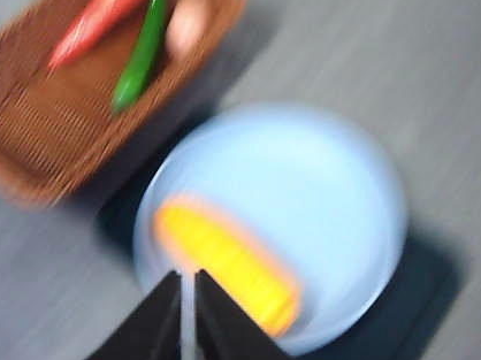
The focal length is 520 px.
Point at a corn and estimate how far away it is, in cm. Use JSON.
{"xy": [228, 265], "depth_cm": 36.3}
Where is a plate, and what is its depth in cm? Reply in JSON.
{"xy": [338, 185], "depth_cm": 43.4}
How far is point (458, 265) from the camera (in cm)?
38.7
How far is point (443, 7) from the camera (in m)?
0.534
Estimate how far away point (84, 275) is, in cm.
42.6
